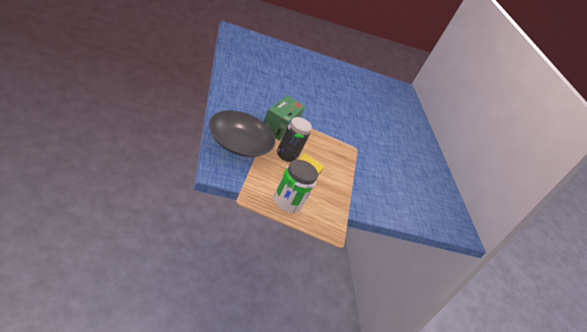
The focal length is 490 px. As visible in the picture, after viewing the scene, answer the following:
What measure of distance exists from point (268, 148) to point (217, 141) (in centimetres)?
14.5

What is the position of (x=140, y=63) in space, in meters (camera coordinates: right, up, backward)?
(-0.838, 0.564, -2.716)

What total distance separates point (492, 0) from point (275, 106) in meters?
0.857

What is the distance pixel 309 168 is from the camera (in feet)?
3.790

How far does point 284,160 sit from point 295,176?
0.208 m

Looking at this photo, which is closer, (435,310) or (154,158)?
(435,310)

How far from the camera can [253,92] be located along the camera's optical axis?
60.35 inches

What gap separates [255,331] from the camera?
1.752 metres

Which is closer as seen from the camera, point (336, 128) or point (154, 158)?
point (336, 128)

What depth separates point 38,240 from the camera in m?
1.699

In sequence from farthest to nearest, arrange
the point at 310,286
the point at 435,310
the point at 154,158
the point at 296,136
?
the point at 154,158
the point at 310,286
the point at 435,310
the point at 296,136

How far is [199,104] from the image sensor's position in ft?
8.650

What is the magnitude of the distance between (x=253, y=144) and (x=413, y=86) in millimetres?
958

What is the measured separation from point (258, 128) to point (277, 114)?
65 mm

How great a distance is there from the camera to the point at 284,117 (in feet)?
4.444

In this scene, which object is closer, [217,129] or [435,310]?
[217,129]

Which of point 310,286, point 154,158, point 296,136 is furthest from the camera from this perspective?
point 154,158

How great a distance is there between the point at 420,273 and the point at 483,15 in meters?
0.895

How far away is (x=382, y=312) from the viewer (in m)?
1.810

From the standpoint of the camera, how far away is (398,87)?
196.4 centimetres

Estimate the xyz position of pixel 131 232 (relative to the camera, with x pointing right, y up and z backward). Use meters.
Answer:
(-0.611, -0.250, -1.869)

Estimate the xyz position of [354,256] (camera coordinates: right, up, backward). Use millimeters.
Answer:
(266, -392, -2148)

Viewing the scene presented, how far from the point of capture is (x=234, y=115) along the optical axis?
1.349m
